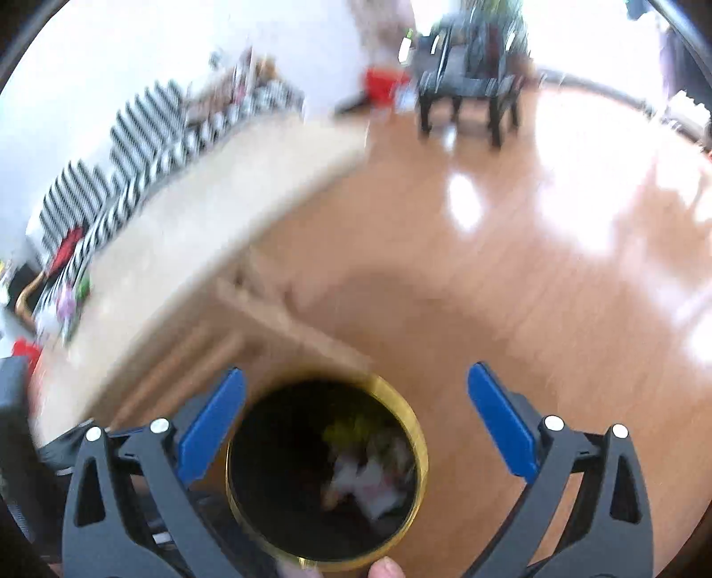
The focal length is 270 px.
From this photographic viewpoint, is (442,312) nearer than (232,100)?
Yes

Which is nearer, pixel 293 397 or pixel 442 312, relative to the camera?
pixel 293 397

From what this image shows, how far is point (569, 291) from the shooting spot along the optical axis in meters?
0.547

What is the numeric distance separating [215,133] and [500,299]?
110.3 cm

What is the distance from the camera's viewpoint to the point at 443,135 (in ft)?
4.043

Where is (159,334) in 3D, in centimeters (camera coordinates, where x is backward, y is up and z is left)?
(-17.8, -3.5, 16.0)

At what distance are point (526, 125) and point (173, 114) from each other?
1.970 m

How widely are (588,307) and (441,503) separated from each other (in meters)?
0.565

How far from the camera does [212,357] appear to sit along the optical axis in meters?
0.458

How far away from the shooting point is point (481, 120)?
1255 millimetres

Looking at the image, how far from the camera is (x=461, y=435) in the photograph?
46.5 centimetres

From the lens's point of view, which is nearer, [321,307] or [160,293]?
[160,293]

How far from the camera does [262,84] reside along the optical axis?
88.5cm

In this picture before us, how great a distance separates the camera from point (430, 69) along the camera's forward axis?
1725mm

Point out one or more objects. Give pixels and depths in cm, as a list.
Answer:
- orange-brown wooden floor [512,285]: 62.2 cm

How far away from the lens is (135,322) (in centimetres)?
18.2

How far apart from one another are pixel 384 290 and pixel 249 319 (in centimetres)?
45.9

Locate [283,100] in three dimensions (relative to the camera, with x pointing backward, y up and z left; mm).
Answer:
(-882, 778, 302)
